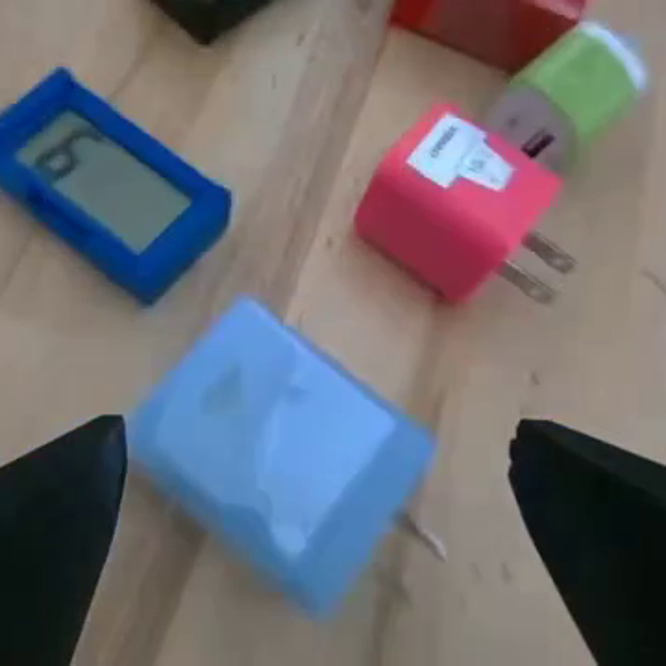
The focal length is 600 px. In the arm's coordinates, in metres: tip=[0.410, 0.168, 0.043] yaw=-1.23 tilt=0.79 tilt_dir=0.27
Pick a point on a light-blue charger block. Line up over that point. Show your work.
Light-blue charger block: pixel (341, 468)
Spot straight below the gripper: (304, 452)
Error right in the image ≈ 0.008 m
Error up in the image ≈ -0.003 m
Image right, in the arm's axes = (cos(yaw), sin(yaw)) = (cos(-1.23), sin(-1.23)) = (0.334, -0.942)
Image up, in the arm's axes = (-sin(yaw), cos(yaw)) = (0.942, 0.334)
Move = error right × image right + error up × image up = 0.008 × (0.334, -0.942) + (-0.003) × (0.942, 0.334) = (0.000, -0.009) m
Target = tip + move = (0.410, 0.168) + (0.000, -0.009) = (0.410, 0.159) m
Distance to move = √(0.000² + (-0.009)²) = 0.009 m
Lined up already (within 0.02 m)? 0.009 < 0.02, so yes
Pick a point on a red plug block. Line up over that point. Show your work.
Red plug block: pixel (461, 195)
Spot straight below the gripper: (304, 452)
Error right in the image ≈ 0.038 m
Error up in the image ≈ 0.062 m
Image right, in the arm's axes = (cos(yaw), sin(yaw)) = (cos(-1.23), sin(-1.23)) = (0.334, -0.942)
Image up, in the arm's axes = (-sin(yaw), cos(yaw)) = (0.942, 0.334)
Move = error right × image right + error up × image up = 0.038 × (0.334, -0.942) + 0.062 × (0.942, 0.334) = (0.071, -0.015) m
Target = tip + move = (0.410, 0.168) + (0.071, -0.015) = (0.481, 0.153) m
Distance to move = √(0.071² + (-0.015)²) = 0.073 m
Lined up already (within 0.02 m)? 0.073 ≥ 0.02, so no
